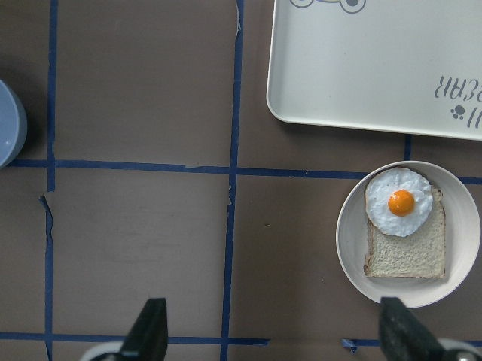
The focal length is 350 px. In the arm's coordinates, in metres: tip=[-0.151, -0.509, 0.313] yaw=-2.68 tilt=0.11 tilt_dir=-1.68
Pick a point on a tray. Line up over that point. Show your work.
Tray: at (385, 65)
Where the gripper would land: (240, 220)
Gap right in the image ≈ 0.202 m
Gap up in the image ≈ 0.206 m
Image right, in the arm's axes = (cos(yaw), sin(yaw)) = (cos(-2.68), sin(-2.68)) = (-0.895, -0.445)
Image up, in the arm's axes = (-sin(yaw), cos(yaw)) = (0.445, -0.895)
Move = gap right × image right + gap up × image up = 0.202 × (-0.895, -0.445) + 0.206 × (0.445, -0.895) = (-0.089, -0.274) m
Target = tip + move = (-0.151, -0.509) + (-0.089, -0.274) = (-0.240, -0.783) m
Length of the move = √((-0.089)² + (-0.274)²) = 0.288 m
Lined up to begin with (within 0.02 m)? 0.288 ≥ 0.02, so no
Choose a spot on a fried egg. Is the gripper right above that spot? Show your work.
Fried egg: at (399, 198)
Where the gripper would land: (240, 220)
Gap right in the image ≈ 0.204 m
Gap up in the image ≈ 0.027 m
Image right, in the arm's axes = (cos(yaw), sin(yaw)) = (cos(-2.68), sin(-2.68)) = (-0.895, -0.445)
Image up, in the arm's axes = (-sin(yaw), cos(yaw)) = (0.445, -0.895)
Move = gap right × image right + gap up × image up = 0.204 × (-0.895, -0.445) + 0.027 × (0.445, -0.895) = (-0.171, -0.115) m
Target = tip + move = (-0.151, -0.509) + (-0.171, -0.115) = (-0.322, -0.624) m
Length of the move = √((-0.171)² + (-0.115)²) = 0.206 m
Lined up (within 0.02 m)? 0.206 ≥ 0.02, so no
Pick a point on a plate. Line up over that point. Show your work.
Plate: at (417, 292)
Where the gripper would land: (240, 220)
Gap right in the image ≈ 0.241 m
Gap up in the image ≈ -0.105 m
Image right, in the arm's axes = (cos(yaw), sin(yaw)) = (cos(-2.68), sin(-2.68)) = (-0.895, -0.445)
Image up, in the arm's axes = (-sin(yaw), cos(yaw)) = (0.445, -0.895)
Move = gap right × image right + gap up × image up = 0.241 × (-0.895, -0.445) + (-0.105) × (0.445, -0.895) = (-0.262, -0.013) m
Target = tip + move = (-0.151, -0.509) + (-0.262, -0.013) = (-0.413, -0.522) m
Length of the move = √((-0.262)² + (-0.013)²) = 0.262 m
Lined up to begin with (within 0.02 m)? 0.262 ≥ 0.02, so no
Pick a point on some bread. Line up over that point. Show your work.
Bread: at (416, 255)
Where the gripper would land: (240, 220)
Gap right in the image ≈ 0.236 m
Gap up in the image ≈ -0.051 m
Image right, in the arm's axes = (cos(yaw), sin(yaw)) = (cos(-2.68), sin(-2.68)) = (-0.895, -0.445)
Image up, in the arm's axes = (-sin(yaw), cos(yaw)) = (0.445, -0.895)
Move = gap right × image right + gap up × image up = 0.236 × (-0.895, -0.445) + (-0.051) × (0.445, -0.895) = (-0.234, -0.059) m
Target = tip + move = (-0.151, -0.509) + (-0.234, -0.059) = (-0.385, -0.568) m
Length of the move = √((-0.234)² + (-0.059)²) = 0.241 m
Lined up to begin with (within 0.02 m)? 0.241 ≥ 0.02, so no
